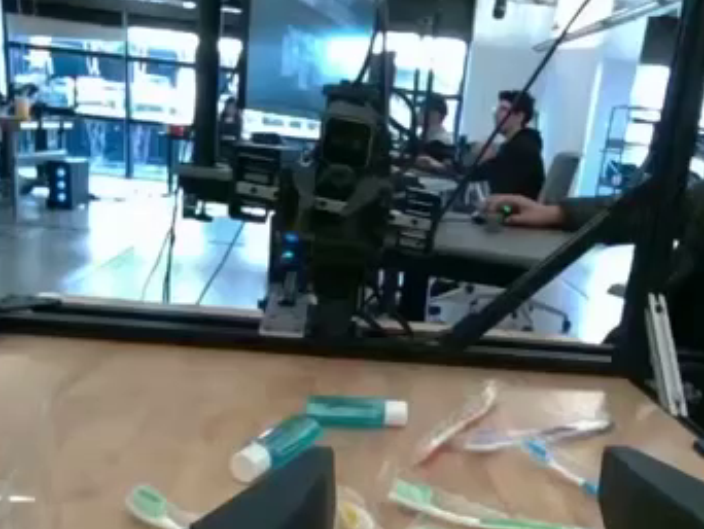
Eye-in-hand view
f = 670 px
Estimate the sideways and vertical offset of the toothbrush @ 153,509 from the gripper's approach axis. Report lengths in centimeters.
left 16.7, down 17.9
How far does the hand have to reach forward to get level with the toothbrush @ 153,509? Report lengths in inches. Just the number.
10.3
